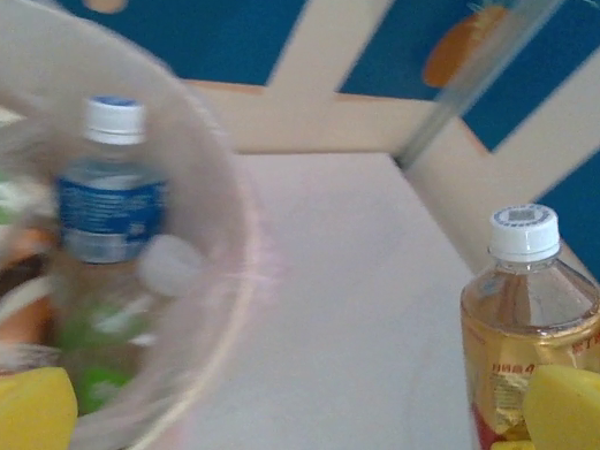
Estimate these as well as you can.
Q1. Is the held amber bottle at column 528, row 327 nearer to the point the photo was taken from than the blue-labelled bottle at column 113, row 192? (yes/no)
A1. yes

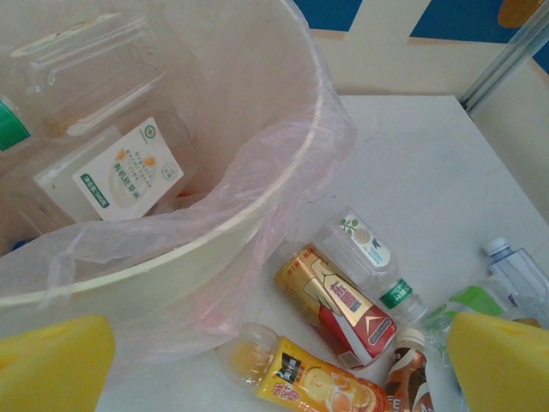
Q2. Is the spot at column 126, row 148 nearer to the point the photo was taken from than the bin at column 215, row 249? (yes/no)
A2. no

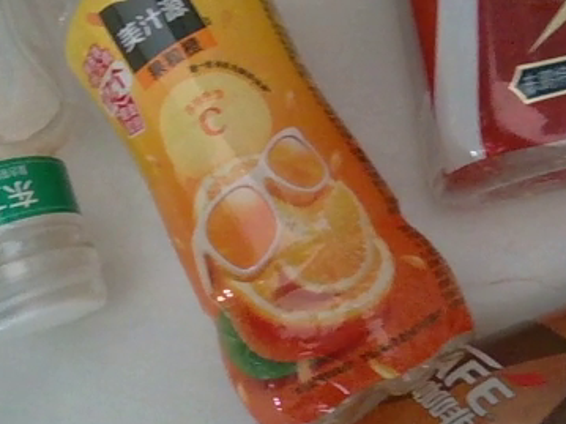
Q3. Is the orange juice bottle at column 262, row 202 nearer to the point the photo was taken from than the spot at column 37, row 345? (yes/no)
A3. yes

